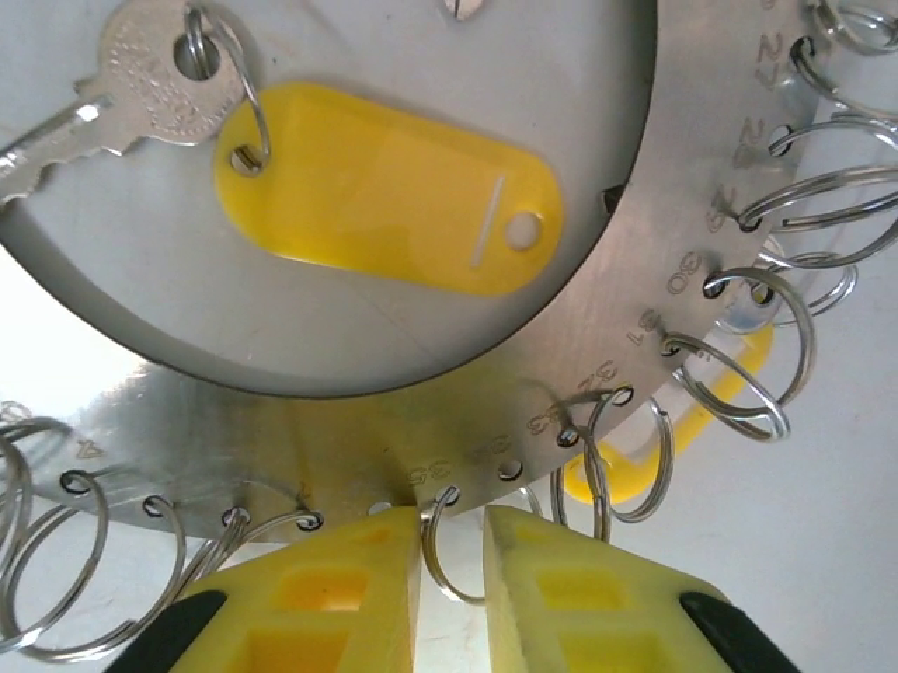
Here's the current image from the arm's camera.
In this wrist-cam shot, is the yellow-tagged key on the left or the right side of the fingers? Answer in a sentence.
For alignment with the yellow-tagged key, the direction of travel is left.

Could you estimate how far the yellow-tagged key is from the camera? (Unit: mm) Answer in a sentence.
From where the picture was taken, the yellow-tagged key is about 74 millimetres away.

